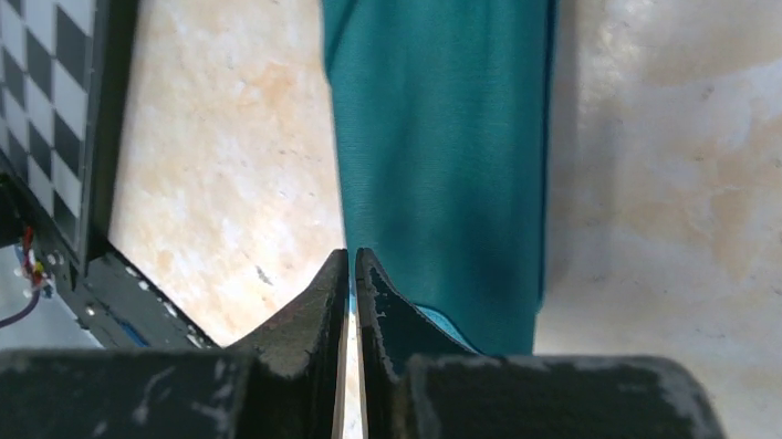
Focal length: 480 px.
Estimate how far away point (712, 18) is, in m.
0.11
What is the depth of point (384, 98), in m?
0.15
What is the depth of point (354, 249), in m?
0.17
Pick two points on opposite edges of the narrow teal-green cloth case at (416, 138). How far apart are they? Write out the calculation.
Real size ~ 6.7 cm
Endpoints: (336, 138), (546, 138)
Size in the image = 546 - 336 = 210 px
